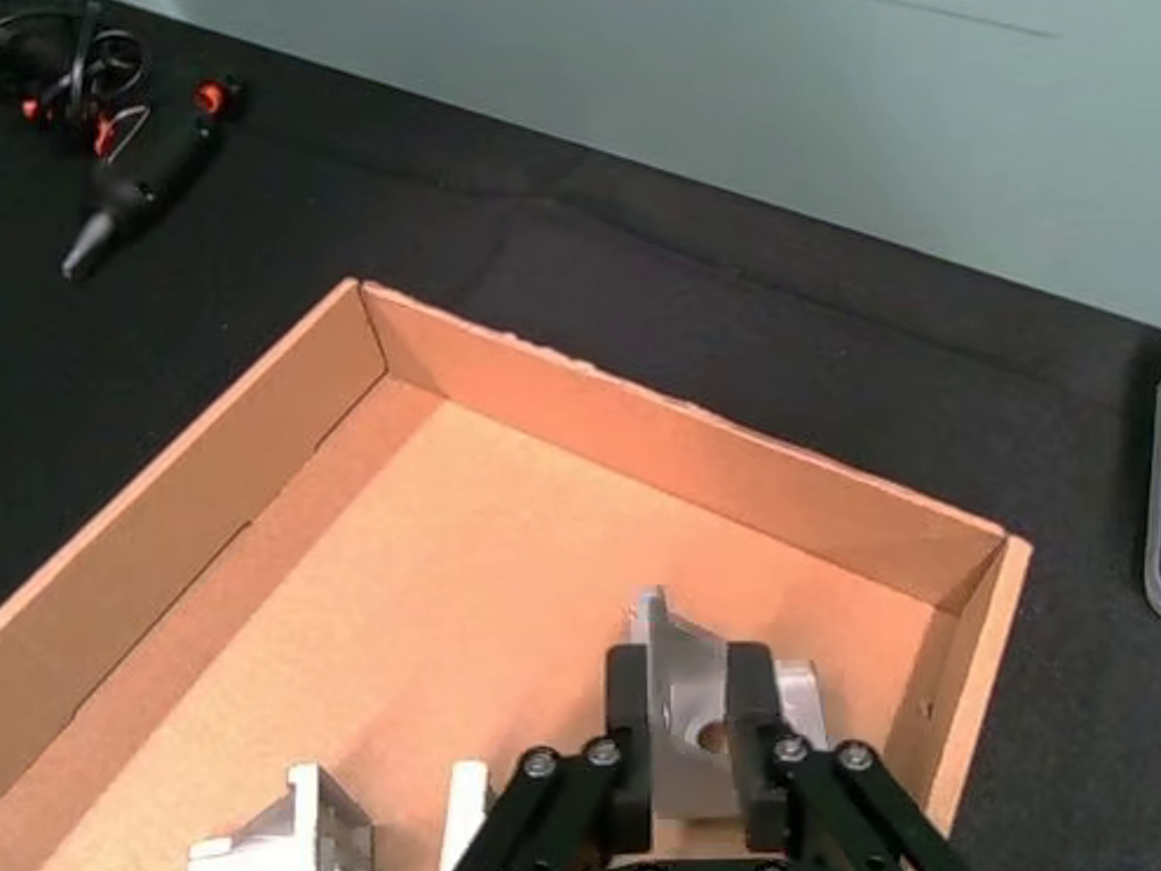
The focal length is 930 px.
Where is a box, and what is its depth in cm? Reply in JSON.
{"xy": [376, 569], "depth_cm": 25.6}
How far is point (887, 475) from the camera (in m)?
0.275
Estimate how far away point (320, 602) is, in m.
0.250
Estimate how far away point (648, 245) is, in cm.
34.3
